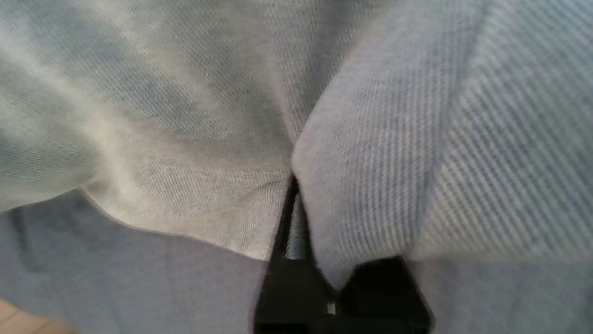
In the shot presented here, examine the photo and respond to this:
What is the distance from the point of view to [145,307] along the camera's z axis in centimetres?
21.4

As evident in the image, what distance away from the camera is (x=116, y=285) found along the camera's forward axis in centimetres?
21.6

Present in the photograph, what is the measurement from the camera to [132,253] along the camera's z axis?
197mm

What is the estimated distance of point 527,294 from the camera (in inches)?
4.39

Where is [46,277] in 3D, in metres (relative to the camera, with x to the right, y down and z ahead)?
(-0.203, 0.088, 0.240)

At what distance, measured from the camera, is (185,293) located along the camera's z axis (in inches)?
7.63

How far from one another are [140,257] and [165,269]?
19 mm

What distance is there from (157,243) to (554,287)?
196 millimetres

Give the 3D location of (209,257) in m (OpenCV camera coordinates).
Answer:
(-0.052, 0.052, 0.175)

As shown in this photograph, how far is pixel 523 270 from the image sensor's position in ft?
0.36

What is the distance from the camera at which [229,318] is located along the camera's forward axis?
0.19 meters

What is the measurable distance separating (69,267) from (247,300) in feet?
0.50

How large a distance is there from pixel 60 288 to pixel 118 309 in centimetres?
5.8

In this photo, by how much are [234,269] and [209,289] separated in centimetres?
2.9

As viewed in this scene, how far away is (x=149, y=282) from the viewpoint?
0.20 m

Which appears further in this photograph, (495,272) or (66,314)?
(66,314)

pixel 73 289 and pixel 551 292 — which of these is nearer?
pixel 551 292

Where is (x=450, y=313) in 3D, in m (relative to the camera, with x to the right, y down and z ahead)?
(0.066, 0.062, 0.127)

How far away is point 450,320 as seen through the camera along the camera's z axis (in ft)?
0.42
